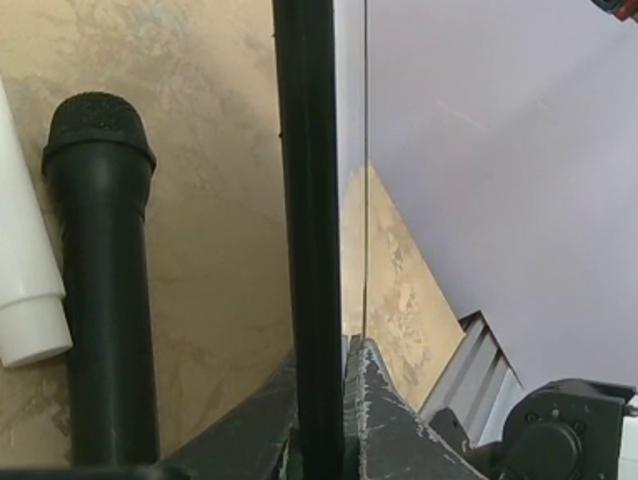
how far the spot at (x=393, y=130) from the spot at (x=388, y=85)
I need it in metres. ~0.047 meters.
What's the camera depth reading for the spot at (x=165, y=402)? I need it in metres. ~0.312 meters.
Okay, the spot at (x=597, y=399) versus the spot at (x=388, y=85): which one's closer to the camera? The spot at (x=597, y=399).
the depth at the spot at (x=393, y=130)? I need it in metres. ~0.687 meters.
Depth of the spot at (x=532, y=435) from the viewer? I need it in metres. ~0.359 meters.
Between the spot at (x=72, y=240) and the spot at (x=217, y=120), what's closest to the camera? The spot at (x=72, y=240).
